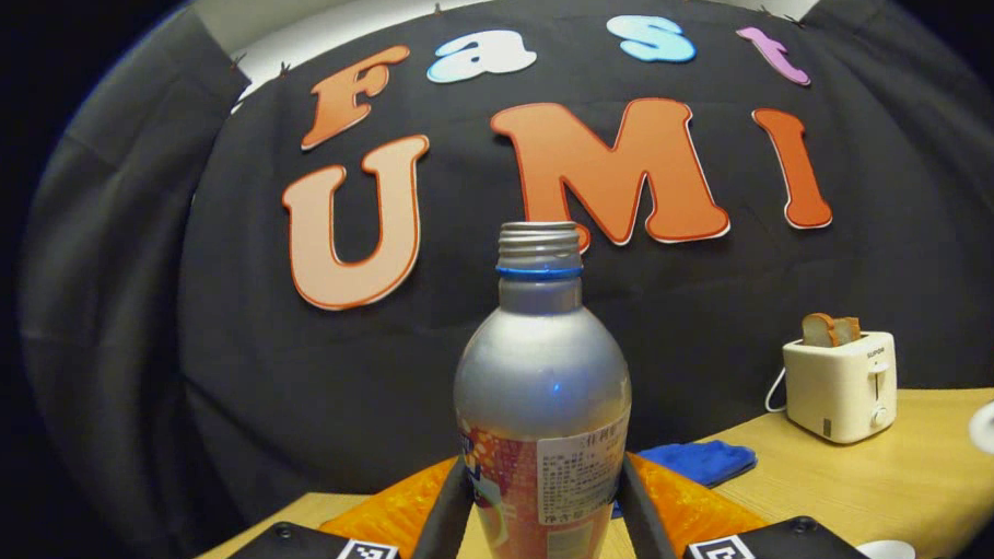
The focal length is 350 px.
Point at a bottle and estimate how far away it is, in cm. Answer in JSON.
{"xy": [542, 388], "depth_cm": 9.5}
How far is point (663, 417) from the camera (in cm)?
52.9
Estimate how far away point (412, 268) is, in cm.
50.8
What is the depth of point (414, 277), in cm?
50.6
